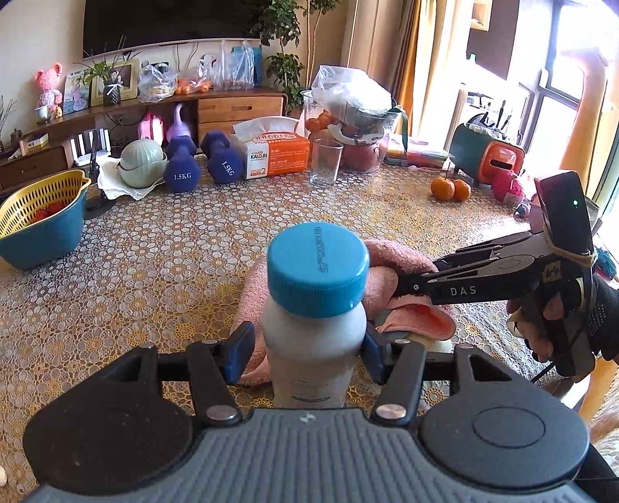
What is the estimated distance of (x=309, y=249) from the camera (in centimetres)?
9.7

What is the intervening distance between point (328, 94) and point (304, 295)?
0.51 meters

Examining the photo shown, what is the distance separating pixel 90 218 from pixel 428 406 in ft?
1.67

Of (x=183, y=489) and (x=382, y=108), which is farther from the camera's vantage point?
(x=382, y=108)

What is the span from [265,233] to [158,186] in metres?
0.24

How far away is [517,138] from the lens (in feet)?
6.84

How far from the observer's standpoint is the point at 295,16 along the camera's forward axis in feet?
4.13

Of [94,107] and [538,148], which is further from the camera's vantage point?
[538,148]

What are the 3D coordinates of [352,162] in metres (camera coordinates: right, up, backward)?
(0.097, 0.199, -0.578)

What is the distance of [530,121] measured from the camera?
1989mm

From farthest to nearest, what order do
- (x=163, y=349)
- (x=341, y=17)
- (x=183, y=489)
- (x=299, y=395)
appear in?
1. (x=341, y=17)
2. (x=163, y=349)
3. (x=299, y=395)
4. (x=183, y=489)

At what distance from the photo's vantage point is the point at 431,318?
221mm

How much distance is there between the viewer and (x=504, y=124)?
627mm

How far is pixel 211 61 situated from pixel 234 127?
4.701 feet

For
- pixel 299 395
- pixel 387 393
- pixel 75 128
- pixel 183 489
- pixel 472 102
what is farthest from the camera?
pixel 472 102

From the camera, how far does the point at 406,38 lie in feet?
3.98

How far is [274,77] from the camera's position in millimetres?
1559

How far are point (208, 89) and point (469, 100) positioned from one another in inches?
67.57

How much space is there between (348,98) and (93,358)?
54.4 centimetres

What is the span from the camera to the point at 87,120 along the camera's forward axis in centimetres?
120.2

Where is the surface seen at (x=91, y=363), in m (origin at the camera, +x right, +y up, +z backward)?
(-0.195, -0.097, -0.197)

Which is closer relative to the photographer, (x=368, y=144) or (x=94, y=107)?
(x=368, y=144)

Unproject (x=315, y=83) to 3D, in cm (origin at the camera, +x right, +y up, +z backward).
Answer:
(1.9, 33.7, -49.0)
